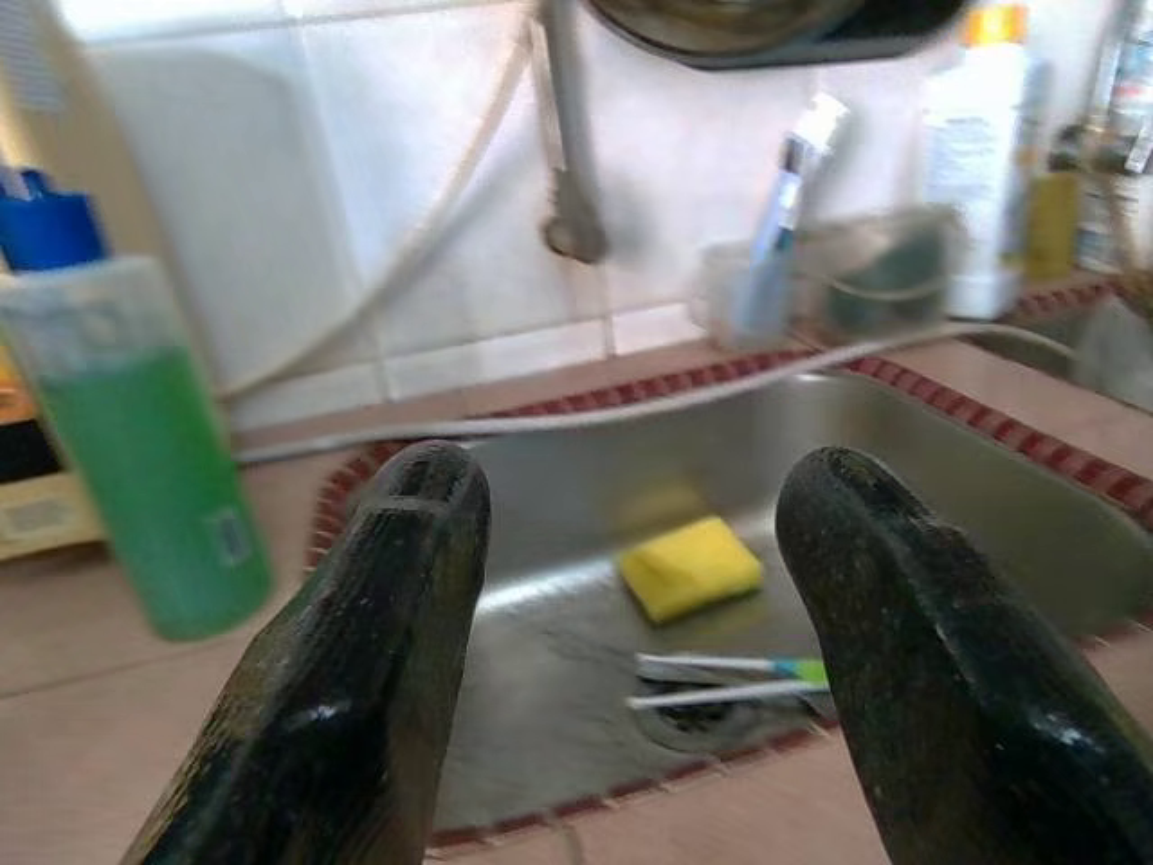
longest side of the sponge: 9.8 centimetres.
